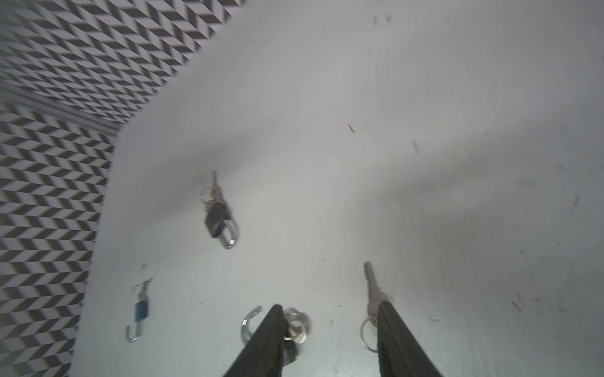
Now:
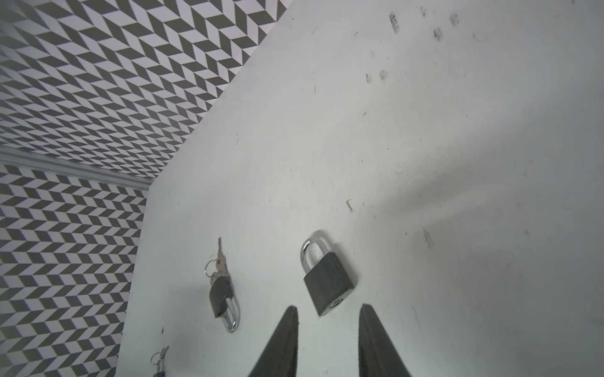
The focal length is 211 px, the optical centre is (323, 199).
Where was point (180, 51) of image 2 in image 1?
out of view
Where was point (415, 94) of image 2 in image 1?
[412, 37]
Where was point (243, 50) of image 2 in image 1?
out of view
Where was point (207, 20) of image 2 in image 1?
out of view
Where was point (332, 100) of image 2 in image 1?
[339, 42]
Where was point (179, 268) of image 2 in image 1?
[163, 207]
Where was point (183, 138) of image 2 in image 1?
[164, 79]
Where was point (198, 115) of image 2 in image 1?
[184, 55]
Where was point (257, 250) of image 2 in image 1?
[257, 176]
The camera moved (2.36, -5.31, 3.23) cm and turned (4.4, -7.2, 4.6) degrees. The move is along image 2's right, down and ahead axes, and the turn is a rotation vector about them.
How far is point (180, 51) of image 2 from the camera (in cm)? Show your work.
Match in image 1: out of view, so can't triangulate
Estimated depth ≈ 34.7 cm
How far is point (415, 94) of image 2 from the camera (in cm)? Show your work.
Match in image 1: (412, 37)
Lens distortion: small, but non-square pixels can throw off triangulation
Estimated depth ≈ 13.8 cm
